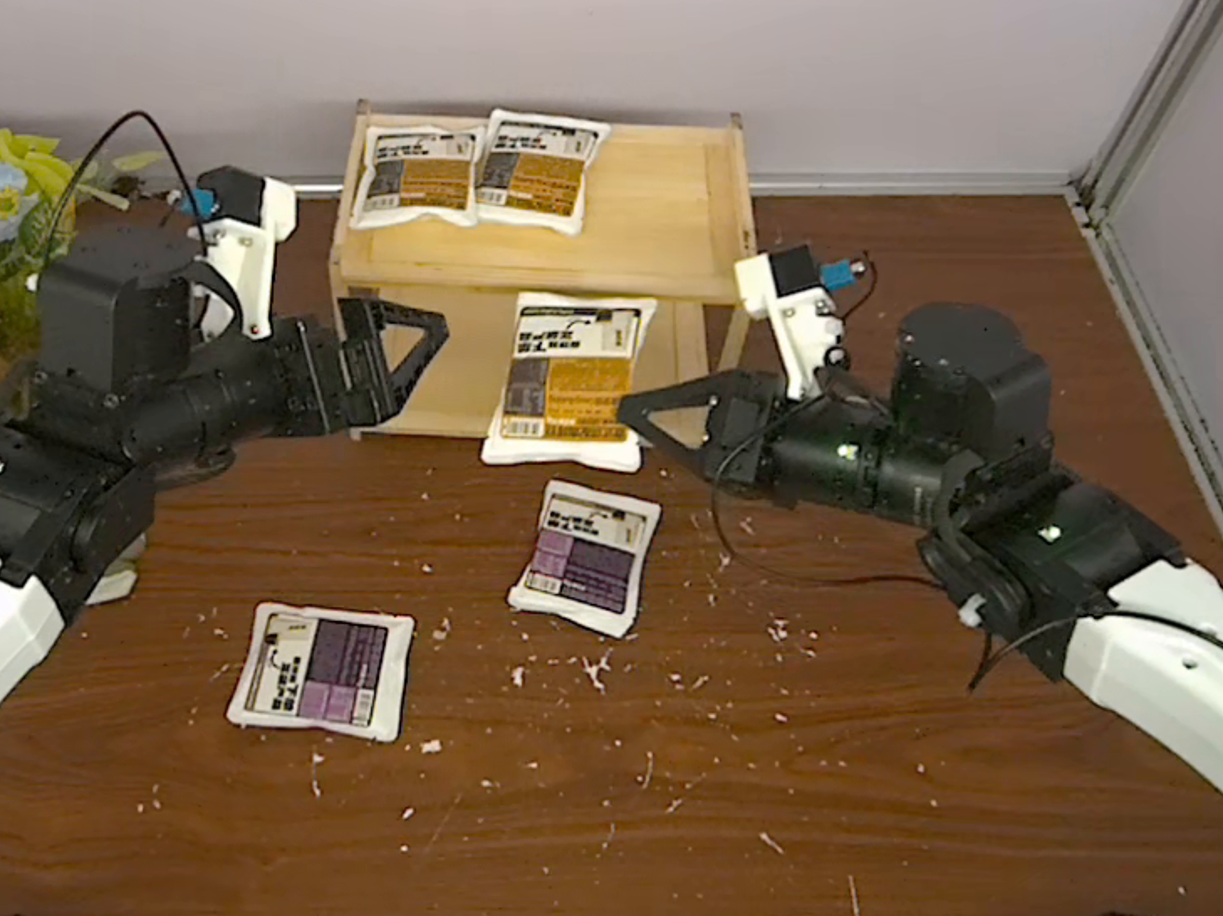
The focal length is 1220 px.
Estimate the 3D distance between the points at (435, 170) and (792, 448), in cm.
38.4
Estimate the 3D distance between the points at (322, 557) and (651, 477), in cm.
28.4
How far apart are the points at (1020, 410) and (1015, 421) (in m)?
0.006
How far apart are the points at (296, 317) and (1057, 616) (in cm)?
38.4
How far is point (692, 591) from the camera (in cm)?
96.0
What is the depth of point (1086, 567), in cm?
54.9
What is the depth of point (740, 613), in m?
0.950
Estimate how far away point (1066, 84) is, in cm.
116.6
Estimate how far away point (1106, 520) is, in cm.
56.8
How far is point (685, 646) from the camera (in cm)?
92.8
